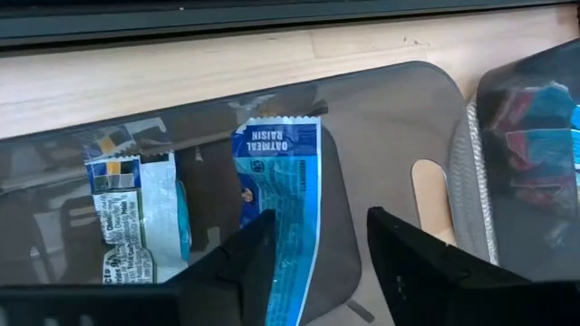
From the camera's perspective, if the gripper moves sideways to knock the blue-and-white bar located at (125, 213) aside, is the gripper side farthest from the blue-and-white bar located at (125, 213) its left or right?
right
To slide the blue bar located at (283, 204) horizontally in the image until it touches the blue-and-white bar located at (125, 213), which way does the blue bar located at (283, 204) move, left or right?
left
